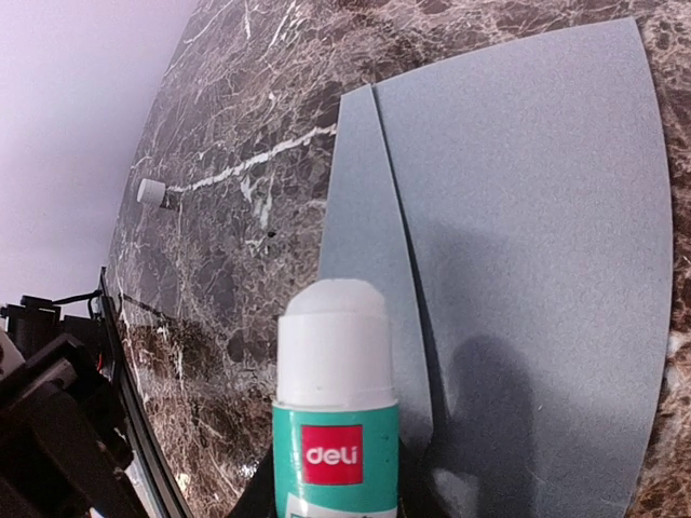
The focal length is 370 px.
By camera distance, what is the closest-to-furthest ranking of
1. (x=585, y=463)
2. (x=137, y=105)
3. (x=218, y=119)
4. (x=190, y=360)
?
(x=585, y=463), (x=190, y=360), (x=218, y=119), (x=137, y=105)

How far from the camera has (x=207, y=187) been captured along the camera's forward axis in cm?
23.6

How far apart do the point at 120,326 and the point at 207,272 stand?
259mm

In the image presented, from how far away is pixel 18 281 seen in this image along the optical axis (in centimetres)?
48.6

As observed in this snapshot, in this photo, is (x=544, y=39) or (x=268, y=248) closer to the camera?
(x=544, y=39)

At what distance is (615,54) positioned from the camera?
0.066 metres

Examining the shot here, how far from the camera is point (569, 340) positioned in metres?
0.069

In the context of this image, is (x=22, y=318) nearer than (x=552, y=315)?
No

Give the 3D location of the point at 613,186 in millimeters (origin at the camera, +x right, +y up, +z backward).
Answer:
(63, 17, -66)

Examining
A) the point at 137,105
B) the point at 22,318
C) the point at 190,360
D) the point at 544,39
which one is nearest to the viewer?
the point at 544,39

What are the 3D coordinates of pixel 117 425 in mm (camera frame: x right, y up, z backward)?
(-95, -72, -131)

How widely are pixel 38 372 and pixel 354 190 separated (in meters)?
0.140

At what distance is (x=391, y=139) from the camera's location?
0.119 meters

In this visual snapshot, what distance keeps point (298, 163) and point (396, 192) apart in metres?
0.061

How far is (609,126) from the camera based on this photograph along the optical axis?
0.068 m

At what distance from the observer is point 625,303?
0.201 feet

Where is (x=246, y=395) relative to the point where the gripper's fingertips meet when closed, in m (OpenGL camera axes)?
(-0.041, -0.010, -0.064)

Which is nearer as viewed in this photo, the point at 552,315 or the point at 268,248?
the point at 552,315

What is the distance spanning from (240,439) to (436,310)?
0.386 feet

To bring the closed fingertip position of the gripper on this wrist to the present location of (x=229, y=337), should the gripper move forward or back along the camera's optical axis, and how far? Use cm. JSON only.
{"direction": "forward", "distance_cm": 8.4}

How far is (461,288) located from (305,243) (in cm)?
7.1

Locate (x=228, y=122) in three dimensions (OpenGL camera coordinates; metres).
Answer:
(-0.073, 0.094, -0.234)

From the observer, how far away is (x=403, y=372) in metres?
0.098

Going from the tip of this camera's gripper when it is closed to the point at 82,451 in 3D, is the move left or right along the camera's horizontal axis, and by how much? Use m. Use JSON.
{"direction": "left", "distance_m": 0.081}

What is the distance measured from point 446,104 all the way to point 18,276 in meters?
0.706

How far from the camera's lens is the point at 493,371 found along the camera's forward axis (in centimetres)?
8.1

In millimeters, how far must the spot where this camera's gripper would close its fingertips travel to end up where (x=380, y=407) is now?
46
